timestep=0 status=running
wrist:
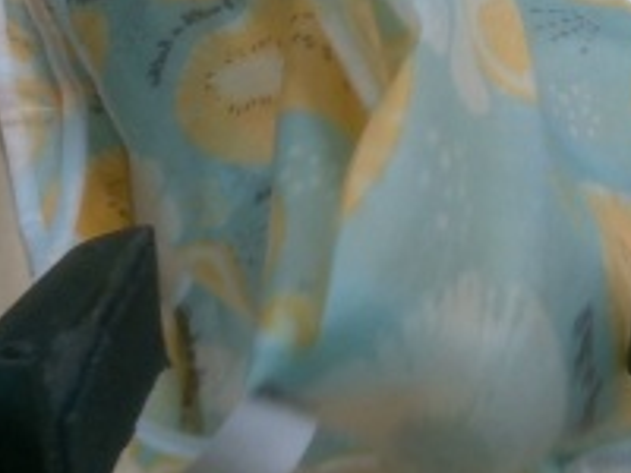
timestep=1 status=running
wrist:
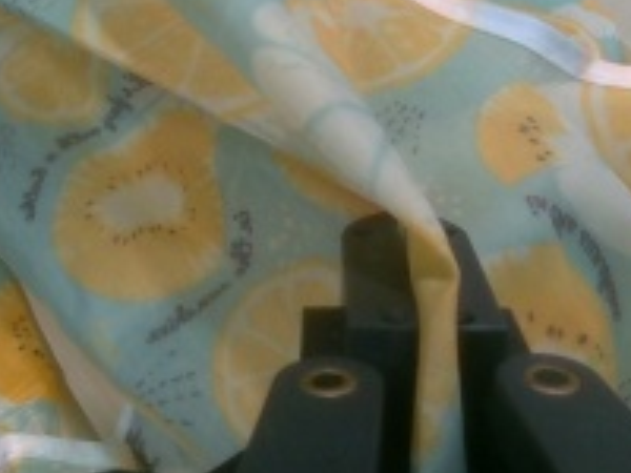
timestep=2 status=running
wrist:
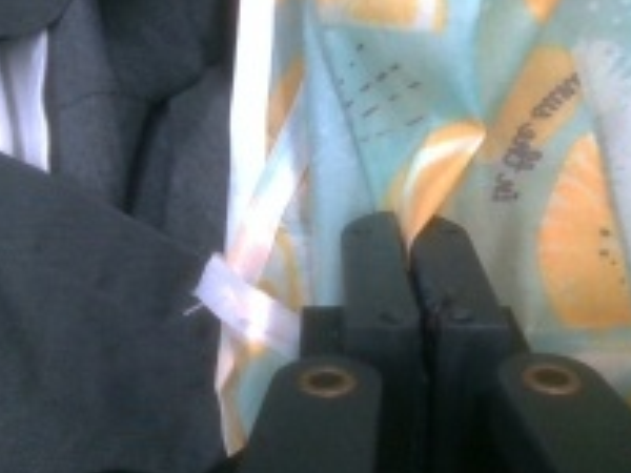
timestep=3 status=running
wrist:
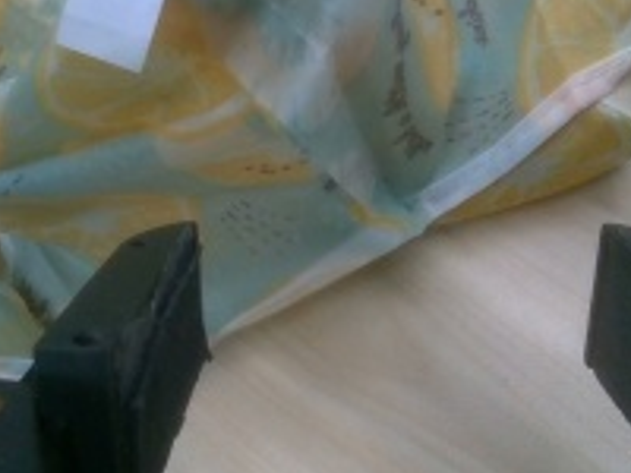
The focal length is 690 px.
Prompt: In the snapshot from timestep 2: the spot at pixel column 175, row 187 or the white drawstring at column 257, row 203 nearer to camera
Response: The white drawstring at column 257, row 203 is closest.

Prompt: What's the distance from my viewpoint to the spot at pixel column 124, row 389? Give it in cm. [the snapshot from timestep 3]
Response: I'd estimate 6.8 centimetres.

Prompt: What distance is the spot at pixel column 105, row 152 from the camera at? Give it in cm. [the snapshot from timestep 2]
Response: Approximately 20.2 centimetres.

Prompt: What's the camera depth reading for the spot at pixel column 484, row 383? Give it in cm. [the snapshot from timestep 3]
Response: The camera is 15.5 centimetres from the spot at pixel column 484, row 383.

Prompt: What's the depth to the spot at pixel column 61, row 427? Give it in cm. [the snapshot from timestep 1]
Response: 18.4 centimetres or so.

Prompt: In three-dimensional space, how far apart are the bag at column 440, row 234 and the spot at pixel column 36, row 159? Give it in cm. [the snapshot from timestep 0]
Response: Roughly 16.7 centimetres in a straight line.

